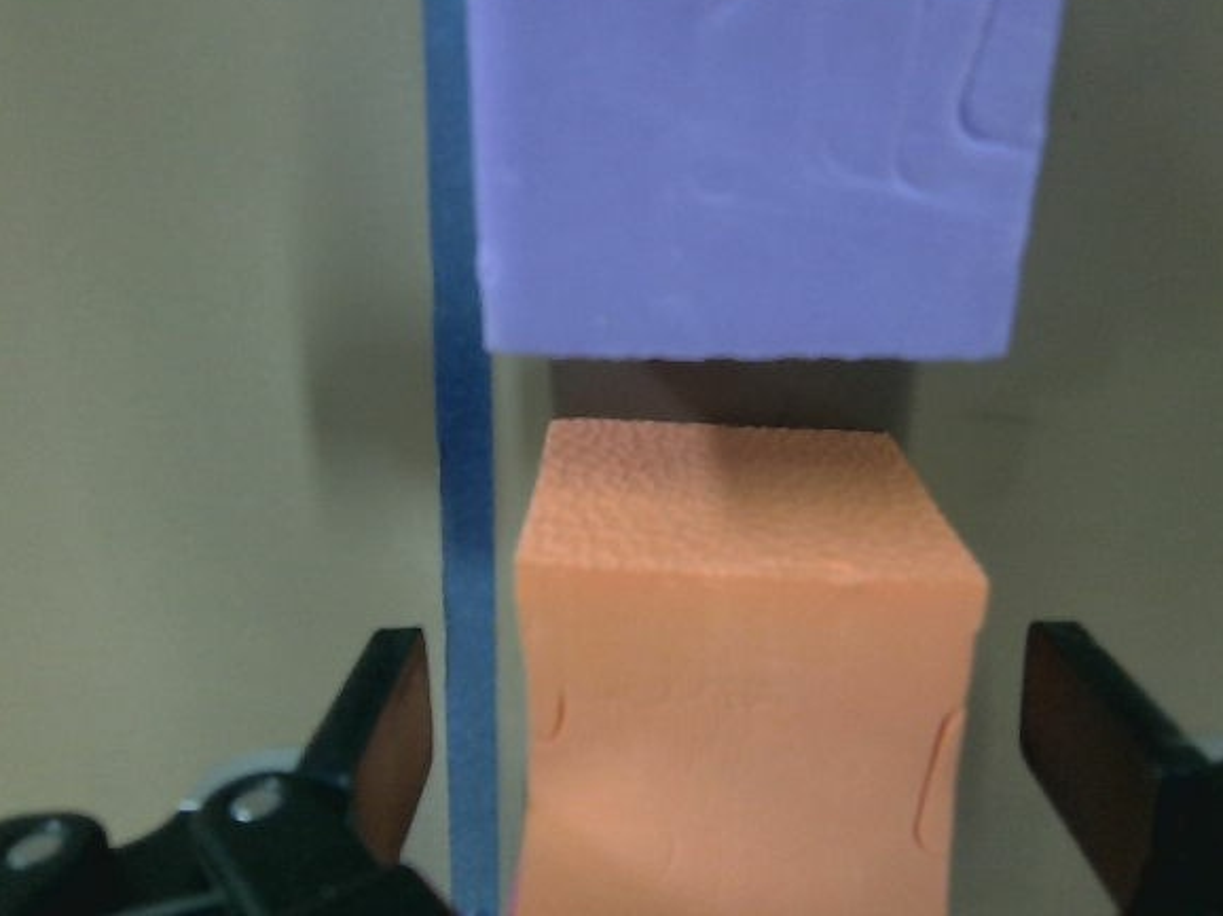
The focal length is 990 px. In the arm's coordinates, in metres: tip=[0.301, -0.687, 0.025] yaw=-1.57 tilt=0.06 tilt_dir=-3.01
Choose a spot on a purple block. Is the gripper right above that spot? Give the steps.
Purple block: pixel (760, 113)
Spot straight below the gripper: (725, 645)
Offset right in the picture ~ 0.002 m
Offset up in the picture ~ 0.081 m
Picture right, in the arm's axes = (cos(yaw), sin(yaw)) = (cos(-1.57), sin(-1.57)) = (0.001, -1.000)
Picture up, in the arm's axes = (-sin(yaw), cos(yaw)) = (1.000, 0.001)
Move = offset right * picture right + offset up * picture up = 0.002 * (0.001, -1.000) + 0.081 * (1.000, 0.001) = (0.081, -0.002) m
Target = tip + move = (0.301, -0.687) + (0.081, -0.002) = (0.382, -0.689) m
Distance to move = sqrt(0.081**2 + (-0.002)**2) = 0.081 m
Lined up (within 0.02 m)? 0.081 >= 0.02, so no
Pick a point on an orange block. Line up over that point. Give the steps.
Orange block: pixel (752, 603)
Spot straight below the gripper: (725, 645)
Offset right in the picture ~ 0.001 m
Offset up in the picture ~ 0.024 m
Picture right, in the arm's axes = (cos(yaw), sin(yaw)) = (cos(-1.57), sin(-1.57)) = (0.001, -1.000)
Picture up, in the arm's axes = (-sin(yaw), cos(yaw)) = (1.000, 0.001)
Move = offset right * picture right + offset up * picture up = 0.001 * (0.001, -1.000) + 0.024 * (1.000, 0.001) = (0.024, -0.001) m
Target = tip + move = (0.301, -0.687) + (0.024, -0.001) = (0.325, -0.688) m
Distance to move = sqrt(0.024**2 + (-0.001)**2) = 0.024 m
Lined up before moving (within 0.02 m)? 0.024 >= 0.02, so no
